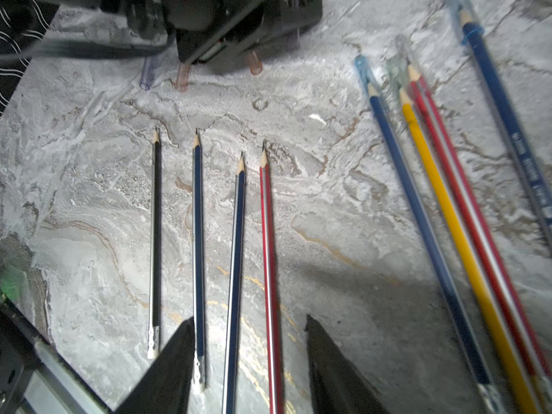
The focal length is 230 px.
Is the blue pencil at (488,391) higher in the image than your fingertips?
no

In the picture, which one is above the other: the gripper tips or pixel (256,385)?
the gripper tips

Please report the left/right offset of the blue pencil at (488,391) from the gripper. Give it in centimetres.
10.5cm to the right

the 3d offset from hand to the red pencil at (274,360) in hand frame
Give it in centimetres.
1.3cm to the right / 5.3cm down / 2.2cm forward

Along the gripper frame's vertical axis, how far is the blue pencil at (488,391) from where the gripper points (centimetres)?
2.9cm down

